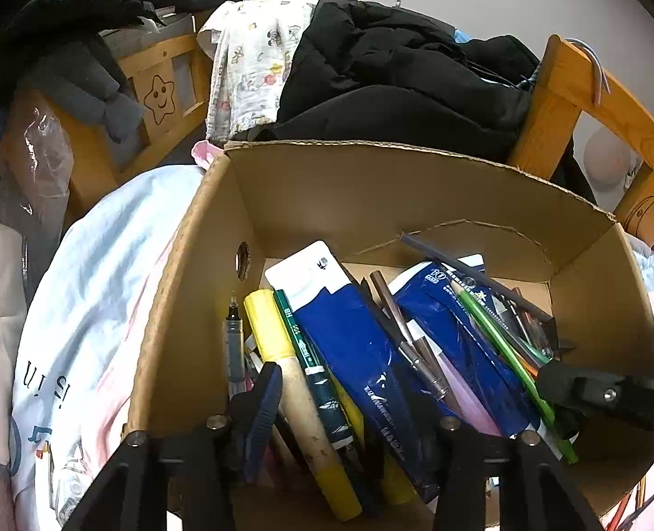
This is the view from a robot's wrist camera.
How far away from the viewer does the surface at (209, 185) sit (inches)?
Looks like 4.9 inches.
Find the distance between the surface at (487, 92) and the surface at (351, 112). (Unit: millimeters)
109 millimeters
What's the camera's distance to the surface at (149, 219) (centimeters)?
Looks like 23.4 centimeters.
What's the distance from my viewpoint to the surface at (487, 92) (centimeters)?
It's roughly 15.1 centimeters from the lens.
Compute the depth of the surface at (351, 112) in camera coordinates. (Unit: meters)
About 0.203 meters from the camera.
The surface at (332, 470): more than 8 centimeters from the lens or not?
Yes.
